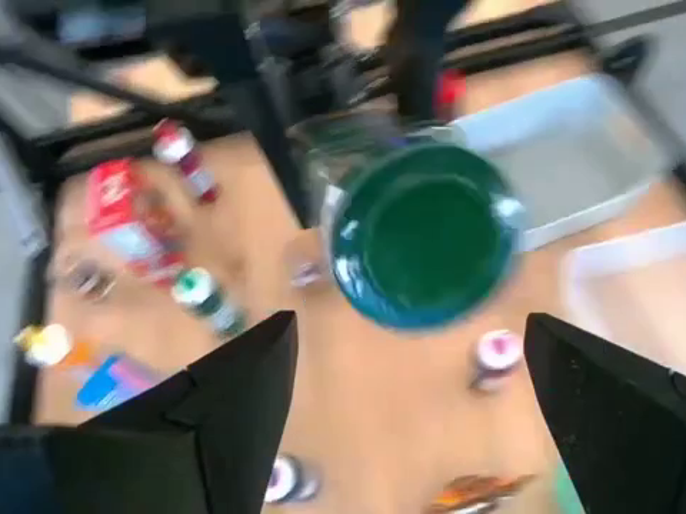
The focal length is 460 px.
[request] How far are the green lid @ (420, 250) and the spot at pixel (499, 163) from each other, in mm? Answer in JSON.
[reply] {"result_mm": 468}
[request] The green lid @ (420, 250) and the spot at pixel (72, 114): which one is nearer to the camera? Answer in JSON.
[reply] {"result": "green lid @ (420, 250)"}
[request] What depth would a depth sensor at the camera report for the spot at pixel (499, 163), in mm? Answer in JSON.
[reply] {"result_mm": 530}
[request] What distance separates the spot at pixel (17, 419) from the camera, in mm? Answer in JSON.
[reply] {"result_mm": 485}
